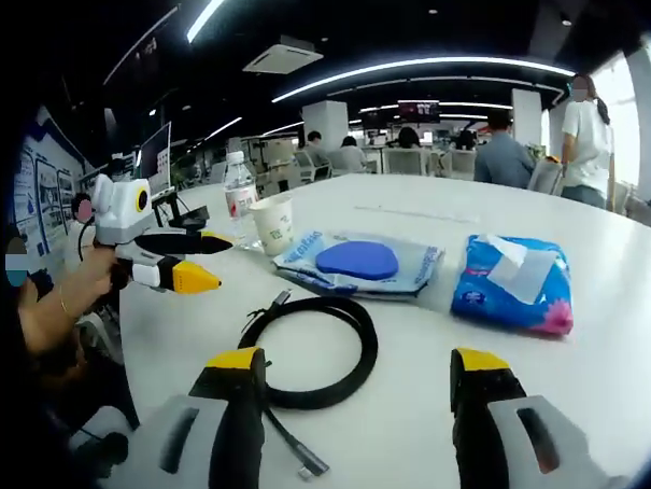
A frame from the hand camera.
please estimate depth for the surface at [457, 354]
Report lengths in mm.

85 mm.

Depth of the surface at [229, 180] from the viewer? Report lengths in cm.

37.2 cm.

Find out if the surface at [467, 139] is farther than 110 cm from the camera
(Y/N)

Y.

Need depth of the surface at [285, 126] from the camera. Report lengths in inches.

201.5 in.

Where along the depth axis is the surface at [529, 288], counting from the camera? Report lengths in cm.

13.4 cm.

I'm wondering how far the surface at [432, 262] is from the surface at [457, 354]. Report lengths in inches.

6.6 in.

